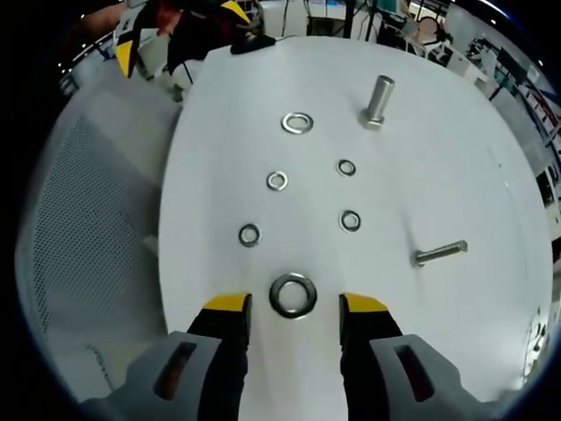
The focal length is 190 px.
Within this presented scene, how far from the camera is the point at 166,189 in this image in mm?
165

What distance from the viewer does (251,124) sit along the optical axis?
0.625ft

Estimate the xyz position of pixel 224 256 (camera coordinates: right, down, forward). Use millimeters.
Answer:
(-49, 33, 140)

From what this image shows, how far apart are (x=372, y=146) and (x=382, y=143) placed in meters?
0.02

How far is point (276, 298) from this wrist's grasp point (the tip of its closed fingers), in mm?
12

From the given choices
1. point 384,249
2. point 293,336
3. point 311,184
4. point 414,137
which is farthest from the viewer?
point 414,137

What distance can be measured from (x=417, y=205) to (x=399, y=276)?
0.07 metres

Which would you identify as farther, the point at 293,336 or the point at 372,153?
the point at 372,153

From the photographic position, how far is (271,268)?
136 mm

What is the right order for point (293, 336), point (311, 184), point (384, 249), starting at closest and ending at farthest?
1. point (293, 336)
2. point (384, 249)
3. point (311, 184)

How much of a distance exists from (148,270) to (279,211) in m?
0.14

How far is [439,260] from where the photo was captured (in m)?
0.13

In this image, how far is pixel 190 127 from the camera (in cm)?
19.6

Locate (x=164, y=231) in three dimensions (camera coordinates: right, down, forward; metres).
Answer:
(-0.116, 0.016, 0.149)

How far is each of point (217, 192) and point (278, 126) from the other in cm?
9.6

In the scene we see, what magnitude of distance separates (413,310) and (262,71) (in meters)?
0.37

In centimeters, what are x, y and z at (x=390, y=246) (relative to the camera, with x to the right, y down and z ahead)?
(8.7, 2.7, 13.7)

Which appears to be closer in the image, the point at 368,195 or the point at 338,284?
the point at 338,284

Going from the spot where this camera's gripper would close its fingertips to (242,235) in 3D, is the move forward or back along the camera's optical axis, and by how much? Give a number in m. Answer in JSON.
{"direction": "forward", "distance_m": 0.020}

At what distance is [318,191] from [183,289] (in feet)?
0.47

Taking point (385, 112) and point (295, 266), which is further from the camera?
point (385, 112)

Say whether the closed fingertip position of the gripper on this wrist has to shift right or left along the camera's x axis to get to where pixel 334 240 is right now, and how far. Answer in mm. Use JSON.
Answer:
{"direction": "right", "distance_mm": 33}

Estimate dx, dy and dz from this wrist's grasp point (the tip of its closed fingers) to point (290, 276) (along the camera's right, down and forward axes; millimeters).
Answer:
(-1, -16, 7)

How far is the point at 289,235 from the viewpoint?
144 millimetres

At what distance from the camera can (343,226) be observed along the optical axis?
0.14 metres

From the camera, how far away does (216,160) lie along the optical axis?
0.17 m

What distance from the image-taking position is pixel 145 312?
0.397 feet
